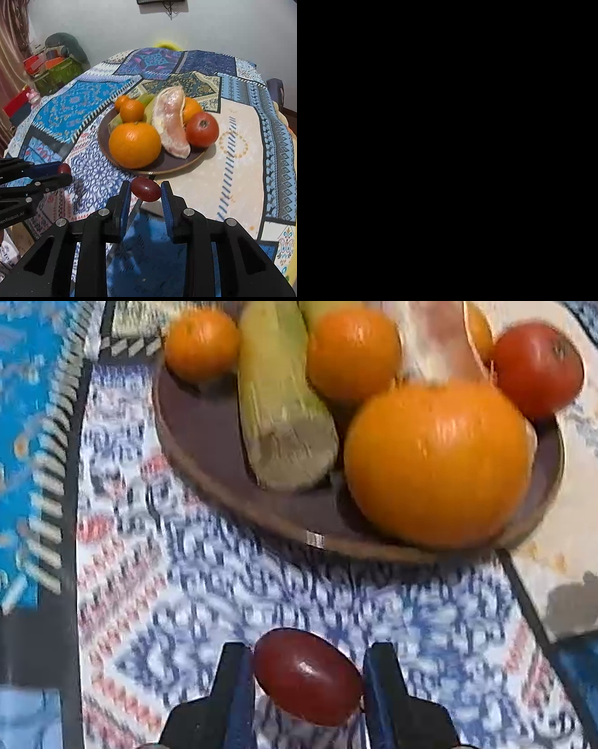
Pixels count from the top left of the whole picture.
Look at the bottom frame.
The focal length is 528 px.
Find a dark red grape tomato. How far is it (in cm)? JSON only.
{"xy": [309, 678], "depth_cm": 11.7}
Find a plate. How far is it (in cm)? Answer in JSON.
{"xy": [208, 454], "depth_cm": 20.2}
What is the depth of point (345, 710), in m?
0.12
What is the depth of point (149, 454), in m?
0.21
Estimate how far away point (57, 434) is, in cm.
20.6
